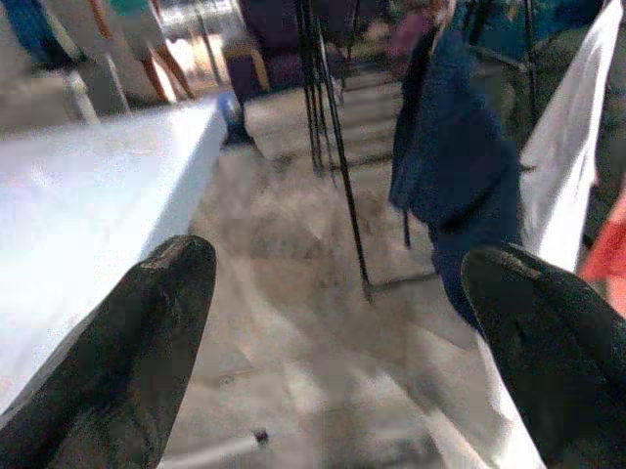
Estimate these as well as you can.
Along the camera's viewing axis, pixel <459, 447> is 822 mm out.
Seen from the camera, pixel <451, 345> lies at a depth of 1012 mm.
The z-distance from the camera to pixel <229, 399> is 987 mm.
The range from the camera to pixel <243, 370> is 1048 mm.
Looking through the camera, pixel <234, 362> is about 1076 mm away.
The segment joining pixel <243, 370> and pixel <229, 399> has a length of 82 mm.
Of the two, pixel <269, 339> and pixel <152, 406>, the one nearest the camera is pixel <152, 406>.
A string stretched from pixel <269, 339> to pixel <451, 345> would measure 487 mm.
